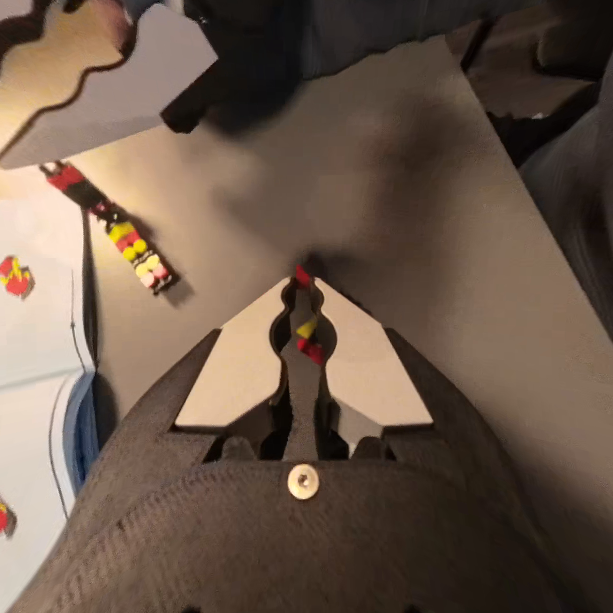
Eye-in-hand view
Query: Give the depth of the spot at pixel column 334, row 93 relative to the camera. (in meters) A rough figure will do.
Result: 0.20 meters.
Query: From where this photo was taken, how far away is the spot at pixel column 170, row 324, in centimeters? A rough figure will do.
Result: 17 centimeters.
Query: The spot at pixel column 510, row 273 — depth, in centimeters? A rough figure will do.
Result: 17 centimeters.
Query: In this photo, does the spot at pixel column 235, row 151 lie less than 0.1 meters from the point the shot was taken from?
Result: No.
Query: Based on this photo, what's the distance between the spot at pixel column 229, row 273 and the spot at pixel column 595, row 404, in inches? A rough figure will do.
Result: 10 inches.
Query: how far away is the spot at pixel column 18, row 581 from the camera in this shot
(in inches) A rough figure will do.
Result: 5 inches.
